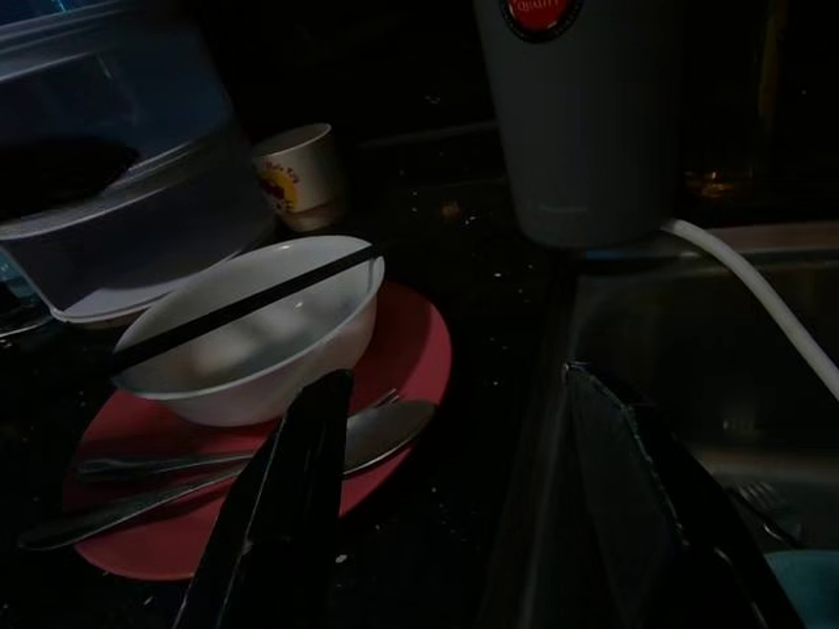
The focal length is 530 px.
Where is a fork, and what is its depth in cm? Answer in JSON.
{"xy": [758, 497], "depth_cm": 38.0}
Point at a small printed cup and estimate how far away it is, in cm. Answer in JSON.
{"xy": [298, 167], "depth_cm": 46.4}
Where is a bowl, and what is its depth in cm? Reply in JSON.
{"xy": [302, 328], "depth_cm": 33.3}
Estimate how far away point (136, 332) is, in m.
0.304
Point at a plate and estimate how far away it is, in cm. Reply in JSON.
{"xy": [159, 547], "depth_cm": 22.1}
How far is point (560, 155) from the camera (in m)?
0.318
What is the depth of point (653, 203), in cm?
33.5
